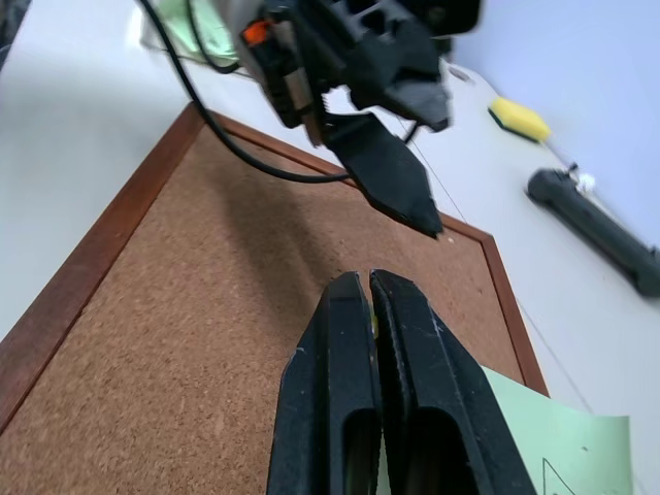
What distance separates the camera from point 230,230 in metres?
0.241

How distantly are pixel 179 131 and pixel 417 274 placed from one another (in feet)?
0.651

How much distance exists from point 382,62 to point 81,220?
0.169m

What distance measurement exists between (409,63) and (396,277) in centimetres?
8.9

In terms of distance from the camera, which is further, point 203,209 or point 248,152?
point 248,152

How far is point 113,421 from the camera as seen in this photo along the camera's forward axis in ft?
0.483

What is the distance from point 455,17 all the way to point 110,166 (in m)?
0.207

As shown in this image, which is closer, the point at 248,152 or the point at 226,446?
the point at 226,446

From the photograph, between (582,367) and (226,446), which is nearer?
(226,446)

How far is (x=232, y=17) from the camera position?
0.173 m

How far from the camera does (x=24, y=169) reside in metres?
0.216

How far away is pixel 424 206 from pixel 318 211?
13.5cm

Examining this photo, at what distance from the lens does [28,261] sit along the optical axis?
0.180 meters

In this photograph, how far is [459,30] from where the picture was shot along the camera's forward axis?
18.8 cm

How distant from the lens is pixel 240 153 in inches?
11.60

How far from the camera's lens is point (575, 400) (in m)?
0.282

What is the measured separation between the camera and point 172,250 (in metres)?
0.212

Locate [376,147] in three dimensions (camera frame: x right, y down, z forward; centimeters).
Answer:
(2.3, -4.3, 17.7)

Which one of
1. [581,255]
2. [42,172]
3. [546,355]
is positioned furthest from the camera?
[581,255]

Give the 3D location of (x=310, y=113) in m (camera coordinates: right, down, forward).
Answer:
(-0.006, -0.059, 0.179)

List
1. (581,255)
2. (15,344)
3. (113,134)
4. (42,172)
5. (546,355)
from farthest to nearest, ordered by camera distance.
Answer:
(581,255)
(546,355)
(113,134)
(42,172)
(15,344)

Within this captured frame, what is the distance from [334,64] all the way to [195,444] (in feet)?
0.500

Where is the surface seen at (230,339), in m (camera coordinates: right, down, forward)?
(-0.044, 0.044, 0.191)
